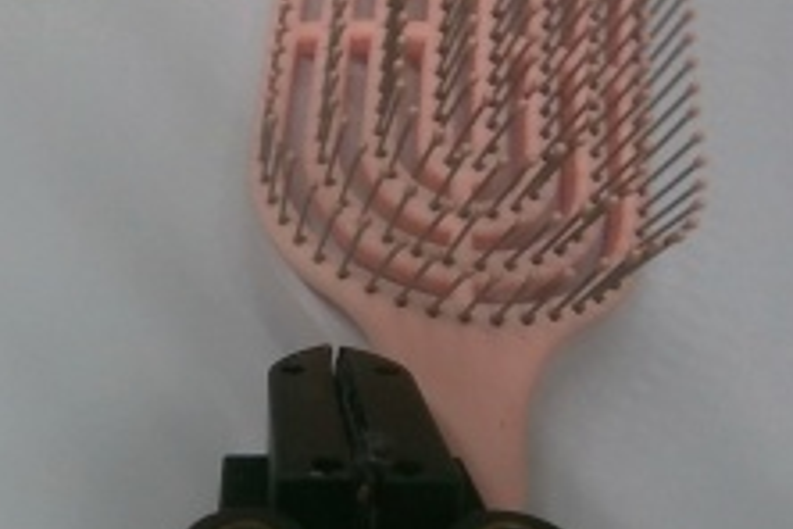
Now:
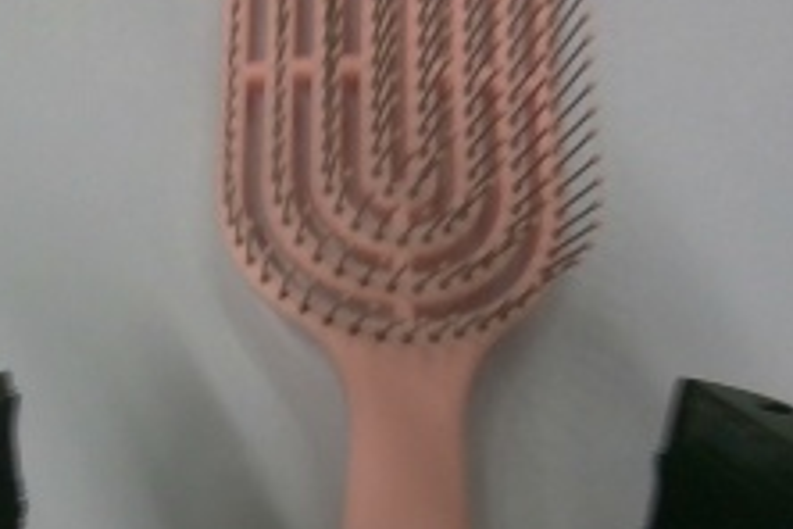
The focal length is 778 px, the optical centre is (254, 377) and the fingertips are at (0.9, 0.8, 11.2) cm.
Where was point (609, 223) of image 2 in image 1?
[712, 206]
